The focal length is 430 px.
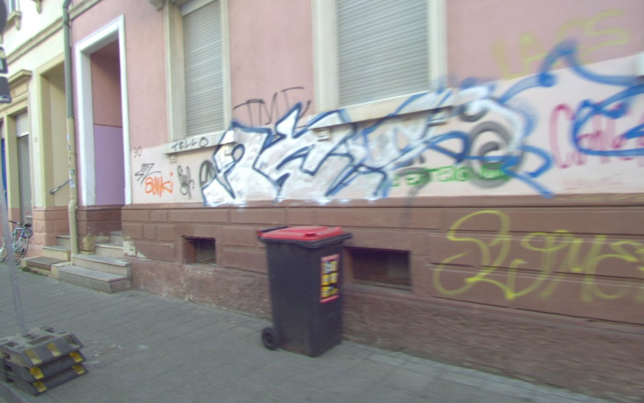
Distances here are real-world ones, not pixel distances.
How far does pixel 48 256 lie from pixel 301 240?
22.9ft

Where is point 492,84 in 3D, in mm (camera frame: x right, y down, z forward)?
(1228, -824, 3238)

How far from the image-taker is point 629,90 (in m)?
2.81

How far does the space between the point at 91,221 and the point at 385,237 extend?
5.78 m

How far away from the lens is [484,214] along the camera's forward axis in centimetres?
324

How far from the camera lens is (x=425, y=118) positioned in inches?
140

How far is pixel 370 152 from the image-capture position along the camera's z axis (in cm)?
387

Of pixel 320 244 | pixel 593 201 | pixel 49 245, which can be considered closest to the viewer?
pixel 593 201

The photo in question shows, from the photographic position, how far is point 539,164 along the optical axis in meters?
3.09

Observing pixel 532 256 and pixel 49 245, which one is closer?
pixel 532 256

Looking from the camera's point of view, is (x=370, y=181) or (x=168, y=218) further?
(x=168, y=218)

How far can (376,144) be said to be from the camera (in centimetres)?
380

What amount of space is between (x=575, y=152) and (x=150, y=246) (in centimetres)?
510

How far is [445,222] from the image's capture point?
3403mm

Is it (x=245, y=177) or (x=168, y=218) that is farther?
(x=168, y=218)

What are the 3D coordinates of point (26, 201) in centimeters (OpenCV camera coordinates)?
(-730, 0, 1009)

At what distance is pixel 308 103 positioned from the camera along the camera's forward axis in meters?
4.29

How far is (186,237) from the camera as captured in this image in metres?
5.47

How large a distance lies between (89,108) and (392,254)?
6166 millimetres

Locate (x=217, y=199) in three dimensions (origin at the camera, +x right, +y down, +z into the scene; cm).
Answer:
(-125, -3, 509)

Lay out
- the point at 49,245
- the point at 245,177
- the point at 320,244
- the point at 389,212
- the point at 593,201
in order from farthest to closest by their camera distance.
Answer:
the point at 49,245, the point at 245,177, the point at 389,212, the point at 320,244, the point at 593,201

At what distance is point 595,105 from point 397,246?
164cm

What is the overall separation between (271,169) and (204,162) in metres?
1.18
